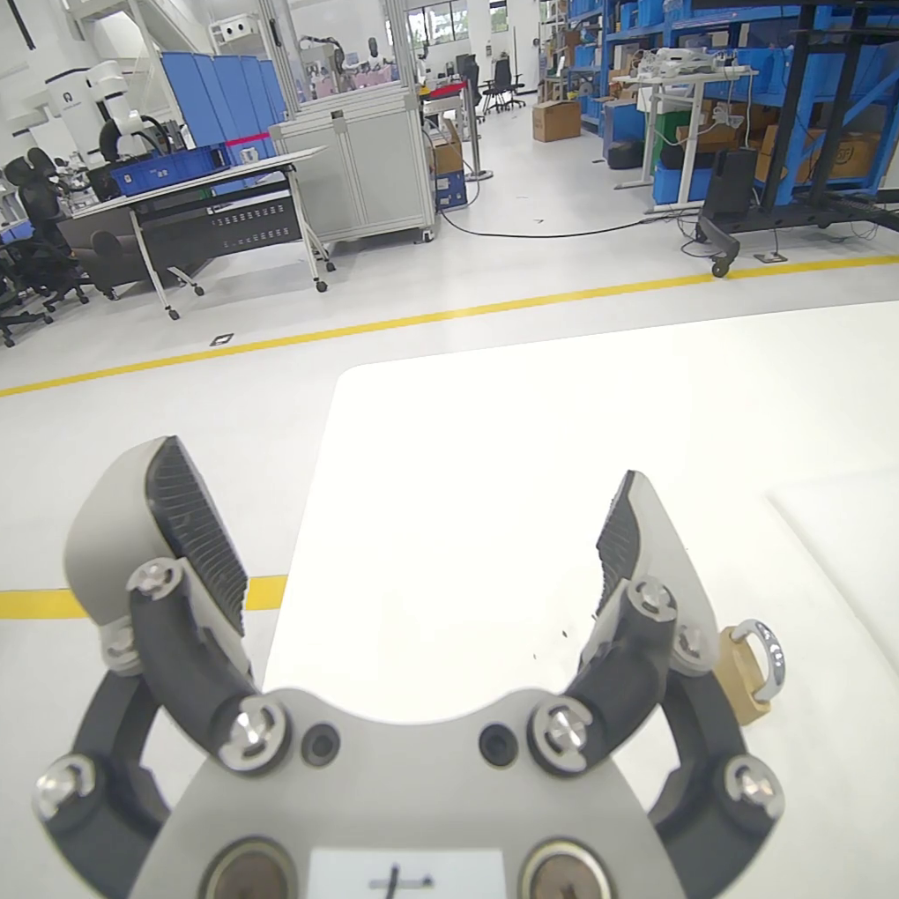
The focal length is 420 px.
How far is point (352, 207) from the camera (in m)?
2.970
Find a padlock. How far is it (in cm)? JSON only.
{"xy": [749, 692], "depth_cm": 21.6}
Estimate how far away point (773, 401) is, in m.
0.382
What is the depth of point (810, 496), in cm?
30.9
